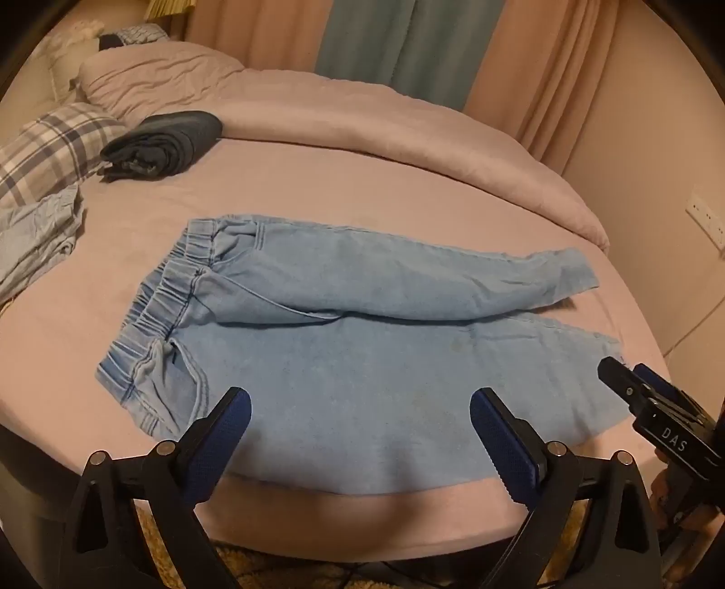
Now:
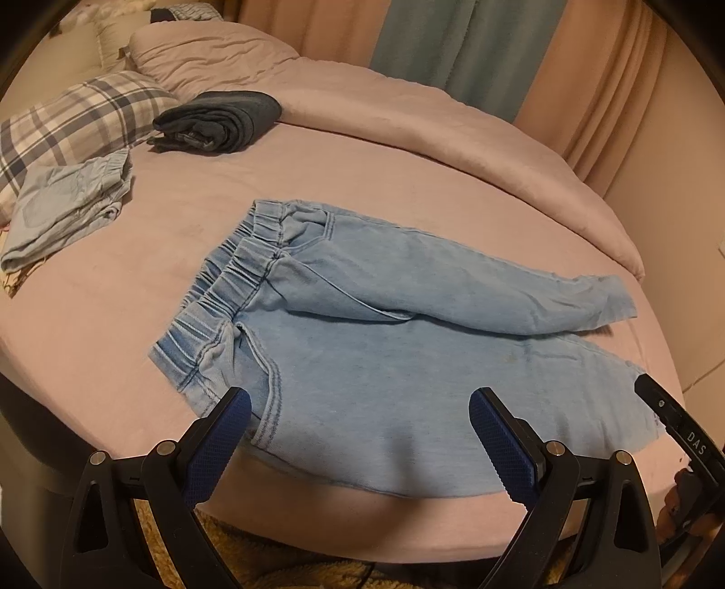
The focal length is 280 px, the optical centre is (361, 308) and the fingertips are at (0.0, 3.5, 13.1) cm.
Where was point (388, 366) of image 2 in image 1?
[317, 367]
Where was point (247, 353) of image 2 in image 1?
[179, 366]
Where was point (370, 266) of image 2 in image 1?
[298, 270]
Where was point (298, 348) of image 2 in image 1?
[229, 357]
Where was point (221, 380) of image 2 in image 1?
[153, 393]
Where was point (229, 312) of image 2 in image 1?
[163, 330]
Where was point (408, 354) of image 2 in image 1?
[338, 353]
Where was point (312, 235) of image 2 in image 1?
[243, 247]
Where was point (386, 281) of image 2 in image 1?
[312, 283]
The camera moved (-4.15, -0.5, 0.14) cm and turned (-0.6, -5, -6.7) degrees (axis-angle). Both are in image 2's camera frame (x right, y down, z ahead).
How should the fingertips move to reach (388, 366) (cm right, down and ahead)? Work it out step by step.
In image 1: (317, 367)
Lens distortion: small
Corrected for the turn = (317, 367) rotated by (0.6, 5, 6.7) degrees = (335, 359)
Disparity in x = 335 - 388 = -53 px
Pixels from centre = 335 - 361 = -26 px
Depth = (focal length · move right - pixels from centre · move ahead) / disparity = (280 · (-4.15) - (-26) · 0.14) / (-53) = (-1162 - (-3.64)) / (-53) = -1158.36 / (-53) = 21.9 cm
Right of the camera ≈ 2.1 cm
Down from the camera ≈ 4.7 cm
From the fingertips = (right, down, depth) - fingertips = (2.1, 4.7, 21.9) - (0.0, 3.5, 13.1) = (2.1, 1.2, 8.8) cm
If I closed now, would that point be between the fingertips? no
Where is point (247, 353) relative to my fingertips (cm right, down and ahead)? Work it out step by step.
In image 1: (179, 366)
Lens distortion: too large to triangulate
Depth ≈ 17.4 cm
Right of the camera ≈ -7.6 cm
Down from the camera ≈ 3.0 cm
From the fingertips = (right, down, depth) - fingertips = (-7.6, 3.0, 17.4) - (0.0, 3.5, 13.1) = (-7.6, -0.5, 4.3) cm
If I closed now, would that point be between the fingertips? no
